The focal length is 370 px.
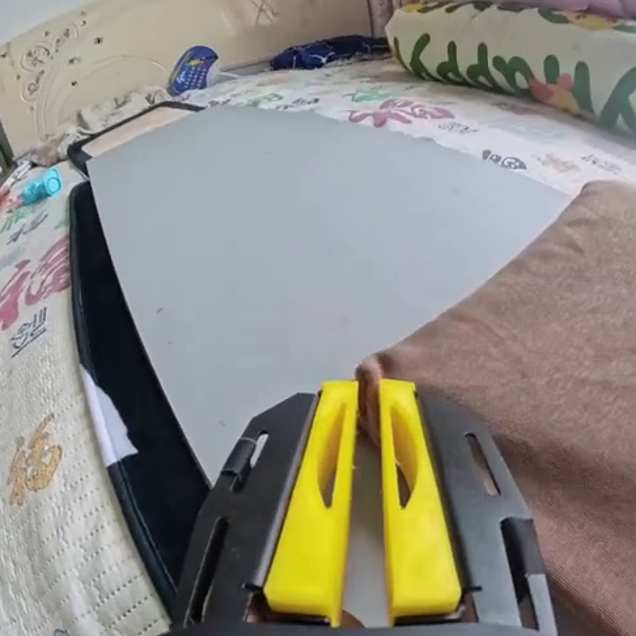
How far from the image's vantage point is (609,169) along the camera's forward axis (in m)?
0.517

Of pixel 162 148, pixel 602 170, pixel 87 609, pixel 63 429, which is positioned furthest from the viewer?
pixel 162 148

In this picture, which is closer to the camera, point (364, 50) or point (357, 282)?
point (357, 282)

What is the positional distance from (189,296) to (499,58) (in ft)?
3.881

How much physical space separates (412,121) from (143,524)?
81.9 cm

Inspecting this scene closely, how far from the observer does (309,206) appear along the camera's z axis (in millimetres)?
449

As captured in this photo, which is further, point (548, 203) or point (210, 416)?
point (548, 203)

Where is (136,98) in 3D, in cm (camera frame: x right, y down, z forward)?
(-91.6, -110.6, 157.1)

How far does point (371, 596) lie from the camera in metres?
0.150

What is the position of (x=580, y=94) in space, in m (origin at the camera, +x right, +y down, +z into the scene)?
(0.692, -0.660, 0.762)

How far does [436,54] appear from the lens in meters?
1.108

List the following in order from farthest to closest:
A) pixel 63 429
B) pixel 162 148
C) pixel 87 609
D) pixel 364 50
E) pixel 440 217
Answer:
pixel 364 50 → pixel 162 148 → pixel 440 217 → pixel 63 429 → pixel 87 609

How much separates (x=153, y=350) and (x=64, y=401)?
107 mm

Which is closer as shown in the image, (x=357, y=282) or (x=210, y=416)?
(x=210, y=416)

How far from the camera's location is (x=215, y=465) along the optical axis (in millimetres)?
222

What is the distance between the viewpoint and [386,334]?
0.909 ft

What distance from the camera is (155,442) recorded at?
245 millimetres

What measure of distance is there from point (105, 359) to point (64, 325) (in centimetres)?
13.0

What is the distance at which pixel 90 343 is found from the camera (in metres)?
0.343

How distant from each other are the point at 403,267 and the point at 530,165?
0.379m

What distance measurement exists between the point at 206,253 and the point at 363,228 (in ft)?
0.577

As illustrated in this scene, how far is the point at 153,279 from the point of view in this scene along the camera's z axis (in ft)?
1.290

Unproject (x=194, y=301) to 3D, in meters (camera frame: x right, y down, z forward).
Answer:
(-0.119, -0.018, 0.348)
